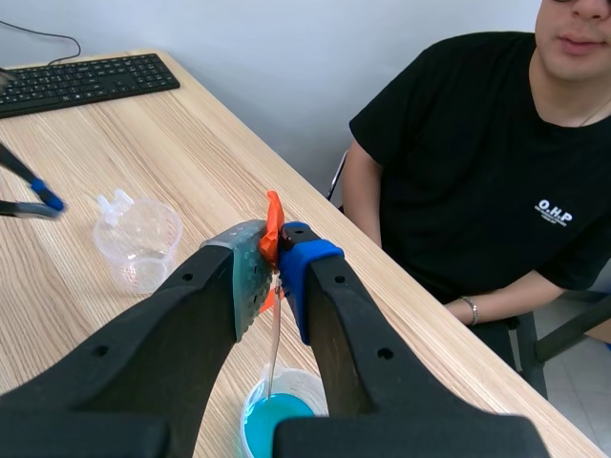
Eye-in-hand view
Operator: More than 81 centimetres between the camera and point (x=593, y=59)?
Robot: No
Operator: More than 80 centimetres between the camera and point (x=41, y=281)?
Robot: No
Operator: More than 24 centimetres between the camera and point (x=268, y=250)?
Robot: No
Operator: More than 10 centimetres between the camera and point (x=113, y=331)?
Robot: No
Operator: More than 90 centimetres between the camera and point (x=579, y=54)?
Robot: No
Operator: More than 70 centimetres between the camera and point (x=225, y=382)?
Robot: No
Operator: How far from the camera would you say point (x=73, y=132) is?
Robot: 61.7 centimetres or so.
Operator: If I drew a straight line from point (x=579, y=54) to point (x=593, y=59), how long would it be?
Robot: Straight line: 1.7 centimetres.
